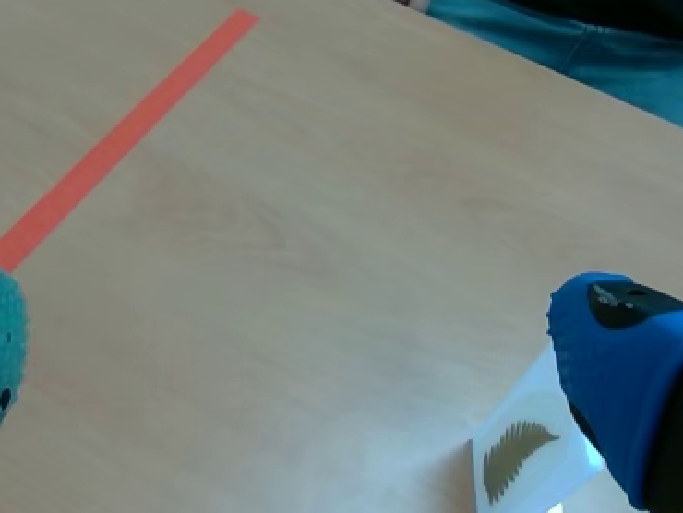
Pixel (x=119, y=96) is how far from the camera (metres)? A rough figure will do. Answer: 0.49 m
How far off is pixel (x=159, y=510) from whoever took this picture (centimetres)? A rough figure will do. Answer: 34 cm
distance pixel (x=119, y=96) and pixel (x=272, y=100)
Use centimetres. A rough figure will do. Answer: 10 cm
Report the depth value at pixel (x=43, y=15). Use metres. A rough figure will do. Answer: 0.53 m
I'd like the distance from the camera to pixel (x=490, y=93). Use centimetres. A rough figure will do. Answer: 57 cm
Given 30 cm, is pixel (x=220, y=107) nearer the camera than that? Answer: nope
